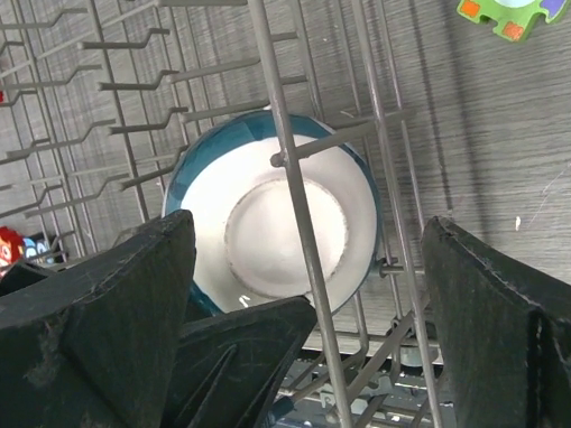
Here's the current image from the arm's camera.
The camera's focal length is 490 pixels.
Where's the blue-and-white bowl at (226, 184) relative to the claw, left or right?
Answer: I'm going with left.
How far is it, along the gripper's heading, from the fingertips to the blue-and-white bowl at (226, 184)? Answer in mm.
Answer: Looks like 46 mm.
